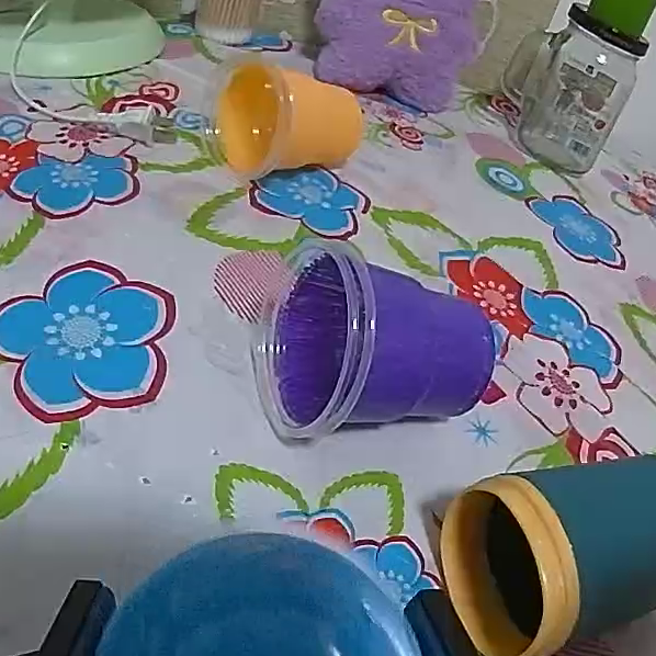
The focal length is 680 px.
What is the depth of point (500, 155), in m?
0.501
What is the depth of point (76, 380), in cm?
27.3
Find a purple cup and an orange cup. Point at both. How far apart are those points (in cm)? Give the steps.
Purple cup: at (358, 343), depth ≈ 22.6 cm
Orange cup: at (279, 115), depth ≈ 36.8 cm
Offset in the image plane ≈ 15.5 cm
Depth offset = 36.8 − 22.6 = 14.2 cm
Straight-line distance = √(offset in the image plane² + depth offset²) = √(15.5² + 14.2²) = 21.0 cm
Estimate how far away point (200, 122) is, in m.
0.427
